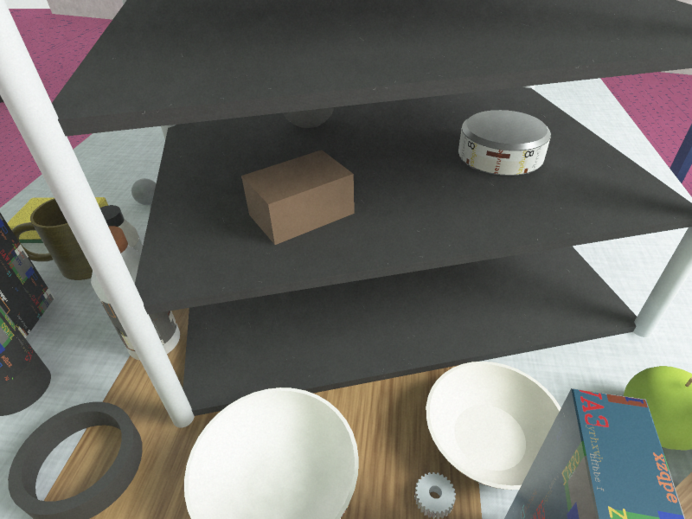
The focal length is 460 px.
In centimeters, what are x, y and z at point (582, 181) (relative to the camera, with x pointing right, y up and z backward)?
(22.6, 7.5, -43.7)

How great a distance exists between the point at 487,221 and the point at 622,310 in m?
0.225

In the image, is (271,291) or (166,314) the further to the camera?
(166,314)

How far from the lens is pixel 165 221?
0.406m

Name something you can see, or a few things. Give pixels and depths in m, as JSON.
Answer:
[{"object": "ball", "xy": [144, 191], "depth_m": 0.671}, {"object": "bowl", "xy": [490, 421], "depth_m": 0.409}, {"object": "block", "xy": [298, 195], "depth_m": 0.363}]

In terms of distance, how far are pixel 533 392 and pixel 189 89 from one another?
1.196 ft

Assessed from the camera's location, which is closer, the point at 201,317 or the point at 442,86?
the point at 442,86

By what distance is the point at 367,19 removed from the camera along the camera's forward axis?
1.218ft

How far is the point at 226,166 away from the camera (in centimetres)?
47.8

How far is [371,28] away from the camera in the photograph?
1.147 ft

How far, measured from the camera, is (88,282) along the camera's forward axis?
570 mm

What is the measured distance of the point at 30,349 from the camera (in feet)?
1.433

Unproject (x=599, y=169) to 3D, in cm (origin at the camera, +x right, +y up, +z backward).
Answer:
(25.1, 9.0, -45.3)

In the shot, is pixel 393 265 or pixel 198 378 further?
pixel 198 378

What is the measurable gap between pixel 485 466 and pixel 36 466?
0.378m

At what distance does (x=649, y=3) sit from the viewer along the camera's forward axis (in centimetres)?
38.6

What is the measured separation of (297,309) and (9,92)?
0.342 m

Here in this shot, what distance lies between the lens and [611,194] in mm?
419
